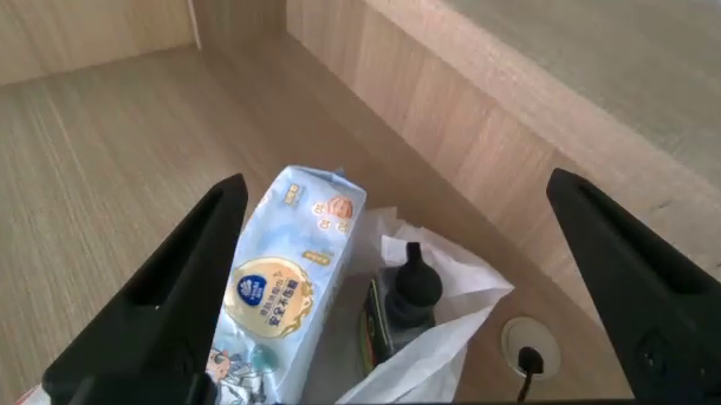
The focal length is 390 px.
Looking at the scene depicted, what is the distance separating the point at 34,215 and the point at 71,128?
126 mm

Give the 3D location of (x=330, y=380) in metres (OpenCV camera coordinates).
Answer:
(-0.024, 0.145, 0.313)

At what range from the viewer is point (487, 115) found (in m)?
0.361

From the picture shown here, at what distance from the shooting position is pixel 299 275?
0.264 m

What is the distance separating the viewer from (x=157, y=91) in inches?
20.02

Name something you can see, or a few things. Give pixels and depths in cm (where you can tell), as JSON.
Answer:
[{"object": "bag", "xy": [442, 346], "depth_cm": 22.9}, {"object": "bottle", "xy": [403, 294], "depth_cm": 23.5}, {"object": "counter", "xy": [508, 276]}, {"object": "tissue pack", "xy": [290, 270], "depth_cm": 26.6}]

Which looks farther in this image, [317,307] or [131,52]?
[131,52]

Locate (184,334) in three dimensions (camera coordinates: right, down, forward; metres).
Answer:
(-0.034, 0.026, 0.075)

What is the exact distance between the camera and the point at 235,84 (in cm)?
53.8

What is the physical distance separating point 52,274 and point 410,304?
320 mm

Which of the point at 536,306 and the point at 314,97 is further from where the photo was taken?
the point at 314,97

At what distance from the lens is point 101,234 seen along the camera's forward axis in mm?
371

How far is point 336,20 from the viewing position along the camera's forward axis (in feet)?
1.626

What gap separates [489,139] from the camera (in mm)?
368

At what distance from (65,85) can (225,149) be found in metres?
0.233

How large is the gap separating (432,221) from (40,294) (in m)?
0.370

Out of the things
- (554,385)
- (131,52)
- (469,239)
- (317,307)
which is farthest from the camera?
(131,52)

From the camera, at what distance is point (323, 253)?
278 mm
